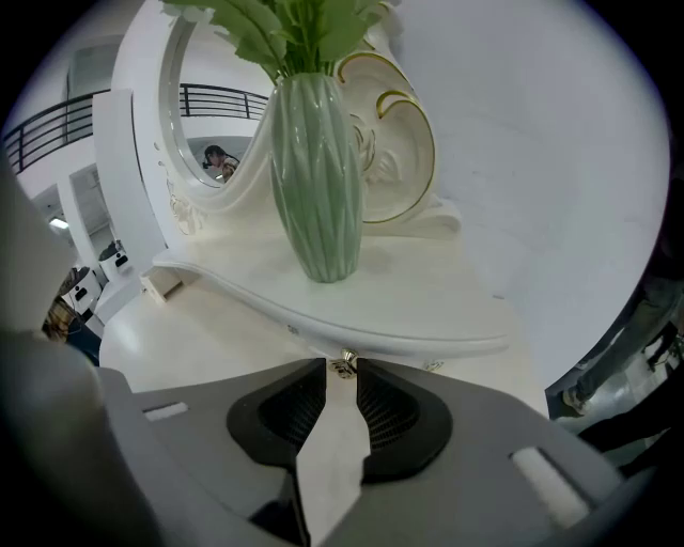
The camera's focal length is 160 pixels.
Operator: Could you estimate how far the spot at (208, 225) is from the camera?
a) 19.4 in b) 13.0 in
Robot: b
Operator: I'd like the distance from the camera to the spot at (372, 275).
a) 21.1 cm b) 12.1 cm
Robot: b
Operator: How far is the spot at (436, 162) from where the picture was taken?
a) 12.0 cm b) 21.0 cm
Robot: a
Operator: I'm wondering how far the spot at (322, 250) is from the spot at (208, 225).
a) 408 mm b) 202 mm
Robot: a
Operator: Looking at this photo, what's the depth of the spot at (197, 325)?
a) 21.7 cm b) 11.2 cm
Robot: a
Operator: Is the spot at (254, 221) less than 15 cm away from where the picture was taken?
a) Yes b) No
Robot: b
